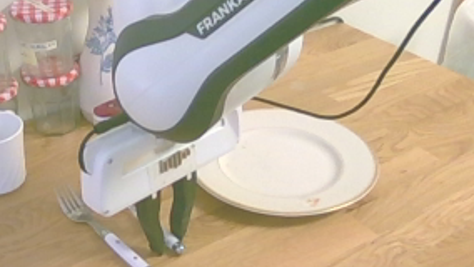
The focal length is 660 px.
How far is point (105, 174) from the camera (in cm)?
62.6
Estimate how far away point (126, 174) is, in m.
0.645
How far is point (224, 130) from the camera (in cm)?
71.8
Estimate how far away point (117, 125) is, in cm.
62.6
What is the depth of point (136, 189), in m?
0.663
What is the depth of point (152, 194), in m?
0.695
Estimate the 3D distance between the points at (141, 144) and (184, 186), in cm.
10.5
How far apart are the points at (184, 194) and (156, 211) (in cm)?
4.3
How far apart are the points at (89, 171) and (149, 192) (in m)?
0.079
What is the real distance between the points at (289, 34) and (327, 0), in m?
0.033
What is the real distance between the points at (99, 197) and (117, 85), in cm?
16.3
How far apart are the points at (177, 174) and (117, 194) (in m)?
0.080
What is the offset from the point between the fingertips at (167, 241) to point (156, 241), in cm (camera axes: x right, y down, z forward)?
-1.3, -0.2, -3.4
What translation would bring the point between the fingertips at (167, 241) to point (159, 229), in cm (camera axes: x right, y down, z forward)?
-0.9, -1.6, -3.9
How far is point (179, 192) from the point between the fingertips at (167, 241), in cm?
6.4
